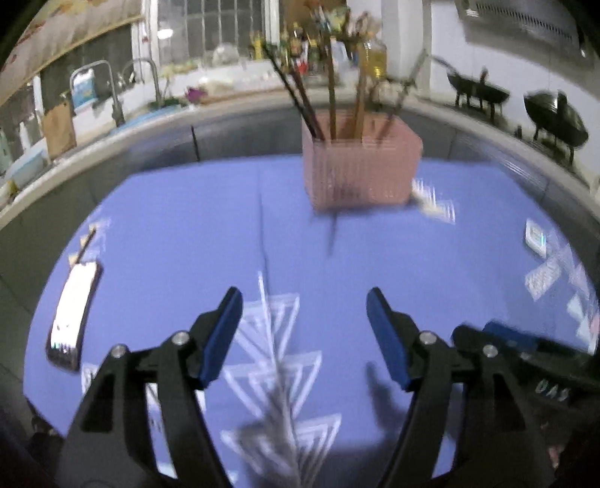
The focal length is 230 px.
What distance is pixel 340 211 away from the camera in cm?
33.2

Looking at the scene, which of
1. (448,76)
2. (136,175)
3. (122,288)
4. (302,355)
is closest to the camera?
(302,355)

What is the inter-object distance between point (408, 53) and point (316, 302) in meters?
1.46

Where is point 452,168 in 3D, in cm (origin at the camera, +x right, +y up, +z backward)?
(38.4, 18.0, -49.0)

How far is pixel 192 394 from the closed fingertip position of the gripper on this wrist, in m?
0.09

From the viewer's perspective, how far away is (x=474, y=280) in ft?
0.77

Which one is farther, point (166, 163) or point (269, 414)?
point (166, 163)

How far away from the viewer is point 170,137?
0.56 m

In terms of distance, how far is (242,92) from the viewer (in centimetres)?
68.2

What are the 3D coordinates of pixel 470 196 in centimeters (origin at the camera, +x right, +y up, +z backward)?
(35.0, 8.8, -38.8)

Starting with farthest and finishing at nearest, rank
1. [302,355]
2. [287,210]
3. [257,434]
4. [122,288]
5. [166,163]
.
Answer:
1. [166,163]
2. [287,210]
3. [122,288]
4. [302,355]
5. [257,434]

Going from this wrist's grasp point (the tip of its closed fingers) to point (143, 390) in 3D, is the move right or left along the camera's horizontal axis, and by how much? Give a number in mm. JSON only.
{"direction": "left", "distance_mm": 60}

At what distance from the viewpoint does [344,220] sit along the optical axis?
1.044ft

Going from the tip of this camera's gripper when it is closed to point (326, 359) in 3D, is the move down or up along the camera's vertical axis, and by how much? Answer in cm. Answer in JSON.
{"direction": "down", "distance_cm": 7.1}

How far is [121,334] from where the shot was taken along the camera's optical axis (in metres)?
0.18

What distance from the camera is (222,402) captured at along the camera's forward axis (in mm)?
149

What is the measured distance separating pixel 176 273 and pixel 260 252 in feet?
0.35

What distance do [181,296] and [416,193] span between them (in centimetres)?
40.0

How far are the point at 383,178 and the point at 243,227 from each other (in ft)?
0.67

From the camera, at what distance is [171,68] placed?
778 mm

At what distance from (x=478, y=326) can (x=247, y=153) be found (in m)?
0.75

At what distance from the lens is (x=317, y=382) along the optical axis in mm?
168

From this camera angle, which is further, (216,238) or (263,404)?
(216,238)

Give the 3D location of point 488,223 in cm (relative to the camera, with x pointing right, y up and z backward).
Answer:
(33.6, 2.8, -32.3)

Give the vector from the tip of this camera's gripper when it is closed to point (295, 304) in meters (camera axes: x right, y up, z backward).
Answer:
(-0.008, -0.030, -0.093)

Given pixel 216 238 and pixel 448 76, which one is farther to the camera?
pixel 448 76

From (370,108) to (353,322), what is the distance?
94.5 centimetres
